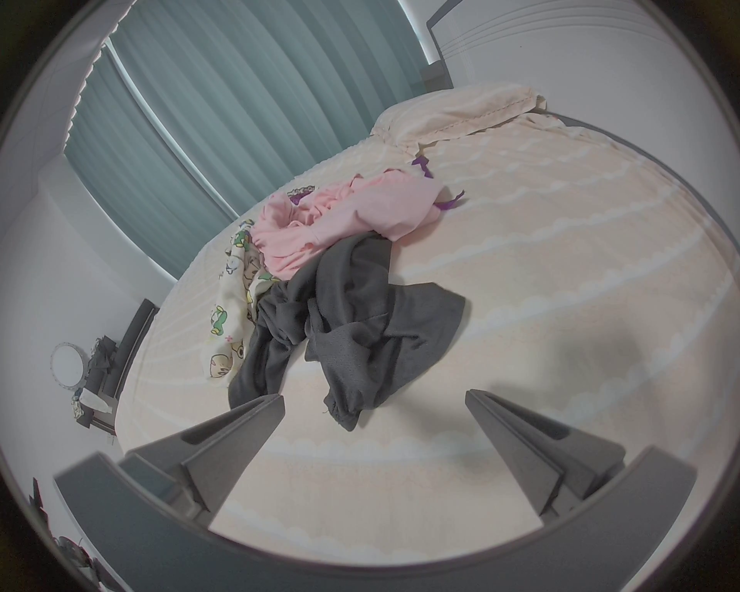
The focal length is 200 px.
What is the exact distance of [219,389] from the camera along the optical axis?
22.9cm

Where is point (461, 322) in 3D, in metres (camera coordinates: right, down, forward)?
(0.073, 0.020, 0.148)

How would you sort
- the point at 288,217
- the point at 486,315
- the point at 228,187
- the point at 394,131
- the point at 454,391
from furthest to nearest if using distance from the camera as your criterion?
the point at 228,187 → the point at 394,131 → the point at 288,217 → the point at 486,315 → the point at 454,391

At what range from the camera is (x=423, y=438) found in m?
0.112

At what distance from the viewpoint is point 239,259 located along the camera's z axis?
9.09 inches

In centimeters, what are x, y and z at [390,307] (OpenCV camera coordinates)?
(1.7, 0.9, 16.1)

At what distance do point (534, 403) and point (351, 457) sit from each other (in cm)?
13.0

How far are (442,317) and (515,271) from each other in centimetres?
8.4

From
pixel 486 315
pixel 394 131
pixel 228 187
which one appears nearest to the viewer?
pixel 486 315

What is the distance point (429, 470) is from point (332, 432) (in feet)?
0.260

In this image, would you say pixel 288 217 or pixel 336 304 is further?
pixel 288 217

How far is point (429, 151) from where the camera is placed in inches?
14.49

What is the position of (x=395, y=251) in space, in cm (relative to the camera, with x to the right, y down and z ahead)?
(3.0, -5.1, 22.8)

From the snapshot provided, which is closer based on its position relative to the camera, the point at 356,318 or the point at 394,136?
the point at 356,318

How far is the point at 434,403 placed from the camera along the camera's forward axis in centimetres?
12.3

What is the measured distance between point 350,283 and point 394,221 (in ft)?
0.287

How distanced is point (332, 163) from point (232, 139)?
3.402ft

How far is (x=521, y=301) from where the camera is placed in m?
0.134

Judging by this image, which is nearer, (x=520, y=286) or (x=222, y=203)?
(x=520, y=286)

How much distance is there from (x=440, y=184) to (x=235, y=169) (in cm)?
167.7

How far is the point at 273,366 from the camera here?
0.602ft

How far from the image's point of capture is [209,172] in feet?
3.783

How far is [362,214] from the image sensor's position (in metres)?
0.194
